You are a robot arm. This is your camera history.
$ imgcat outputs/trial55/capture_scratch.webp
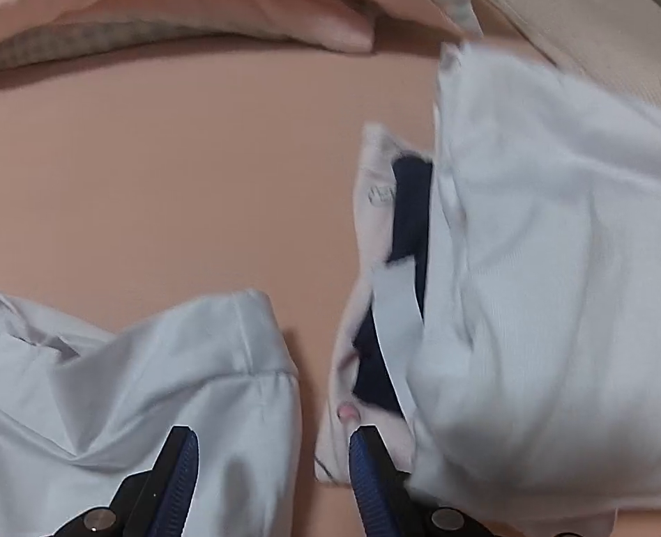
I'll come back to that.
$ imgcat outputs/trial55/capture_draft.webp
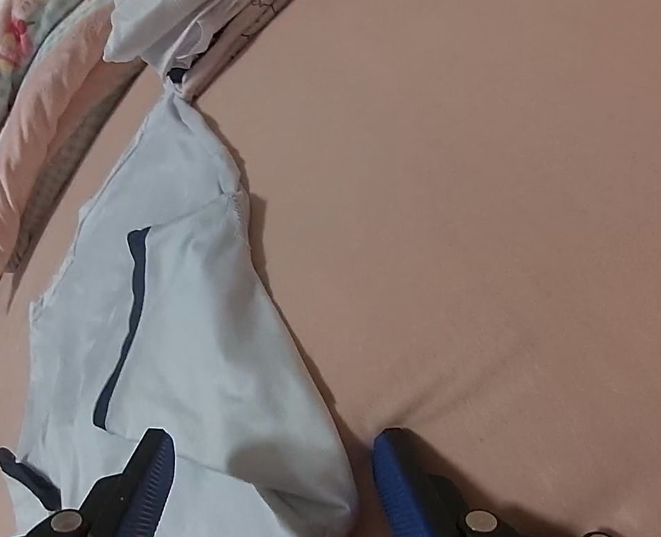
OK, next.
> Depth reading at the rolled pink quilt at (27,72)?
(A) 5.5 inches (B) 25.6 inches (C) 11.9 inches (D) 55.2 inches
B
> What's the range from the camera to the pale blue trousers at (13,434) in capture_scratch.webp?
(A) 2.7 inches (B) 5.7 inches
B
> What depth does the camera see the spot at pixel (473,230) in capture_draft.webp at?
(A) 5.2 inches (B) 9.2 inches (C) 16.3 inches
A
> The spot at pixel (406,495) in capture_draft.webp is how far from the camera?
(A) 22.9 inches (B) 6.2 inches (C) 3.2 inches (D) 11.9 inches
C
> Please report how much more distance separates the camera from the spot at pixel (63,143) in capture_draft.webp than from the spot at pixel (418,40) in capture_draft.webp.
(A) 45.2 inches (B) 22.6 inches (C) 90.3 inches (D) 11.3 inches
B
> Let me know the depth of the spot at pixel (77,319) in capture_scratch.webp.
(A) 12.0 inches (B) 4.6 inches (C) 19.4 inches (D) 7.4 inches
D
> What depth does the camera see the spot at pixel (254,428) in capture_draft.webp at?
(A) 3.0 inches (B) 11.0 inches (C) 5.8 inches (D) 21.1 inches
C
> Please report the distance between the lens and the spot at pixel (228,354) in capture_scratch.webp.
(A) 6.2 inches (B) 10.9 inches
A
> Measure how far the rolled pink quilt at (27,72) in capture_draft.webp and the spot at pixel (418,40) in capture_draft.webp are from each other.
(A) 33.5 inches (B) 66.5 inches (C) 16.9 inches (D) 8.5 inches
A
